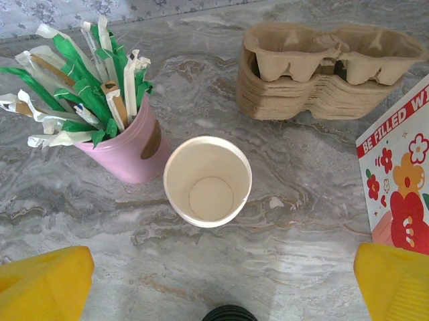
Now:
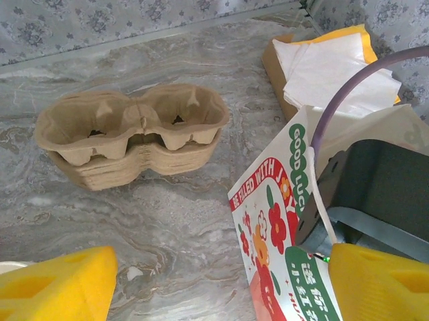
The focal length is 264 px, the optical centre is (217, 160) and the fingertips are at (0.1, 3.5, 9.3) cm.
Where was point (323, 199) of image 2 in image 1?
out of view
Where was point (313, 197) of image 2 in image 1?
out of view
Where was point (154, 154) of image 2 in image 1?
[329, 88]
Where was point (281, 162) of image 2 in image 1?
out of view
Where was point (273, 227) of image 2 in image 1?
out of view
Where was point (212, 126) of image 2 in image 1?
[409, 59]
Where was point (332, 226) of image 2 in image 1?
out of view
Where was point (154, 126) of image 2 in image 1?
[350, 52]
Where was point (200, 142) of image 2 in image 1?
[382, 81]
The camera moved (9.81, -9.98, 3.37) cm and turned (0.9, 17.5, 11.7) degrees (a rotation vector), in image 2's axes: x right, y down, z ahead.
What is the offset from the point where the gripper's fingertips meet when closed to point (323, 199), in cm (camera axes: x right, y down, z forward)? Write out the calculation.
Same point in image 1: out of view, so can't triangulate
Estimated depth ≈ 12.6 cm
Right of the camera = (x - centre x) * depth / focal length = (323 - 217) * 12.6 / 264 = 5.1 cm
Down from the camera = (y - centre y) * depth / focal length = (199 - 160) * 12.6 / 264 = 1.9 cm
Offset = (right, down, depth) - fingertips = (5.1, 1.9, 12.6) - (0.1, 3.5, 9.3) = (5.0, -1.6, 3.3) cm
Would the fingertips close on that exact spot? no
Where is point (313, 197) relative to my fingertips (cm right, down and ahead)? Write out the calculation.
Same point in image 1: out of view, so can't triangulate
Estimated depth ≈ 15.6 cm
Right of the camera = (x - centre x) * depth / focal length = (313 - 217) * 15.6 / 264 = 5.7 cm
Down from the camera = (y - centre y) * depth / focal length = (197 - 160) * 15.6 / 264 = 2.2 cm
Offset = (right, down, depth) - fingertips = (5.7, 2.2, 15.6) - (0.1, 3.5, 9.3) = (5.6, -1.3, 6.3) cm
Would the fingertips close on that exact spot? no
